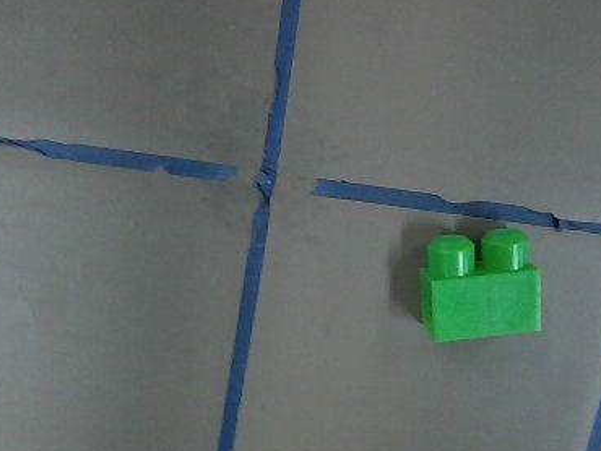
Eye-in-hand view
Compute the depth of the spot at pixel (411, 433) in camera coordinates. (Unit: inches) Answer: about 18.9 inches
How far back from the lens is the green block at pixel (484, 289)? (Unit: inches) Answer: about 16.8 inches
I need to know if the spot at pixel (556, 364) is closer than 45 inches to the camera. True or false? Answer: true
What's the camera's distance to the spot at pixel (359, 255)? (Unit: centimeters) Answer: about 45.2 centimeters
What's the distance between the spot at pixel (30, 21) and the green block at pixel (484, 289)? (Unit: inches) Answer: about 11.5 inches
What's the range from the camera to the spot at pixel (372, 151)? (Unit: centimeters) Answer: about 43.9 centimeters
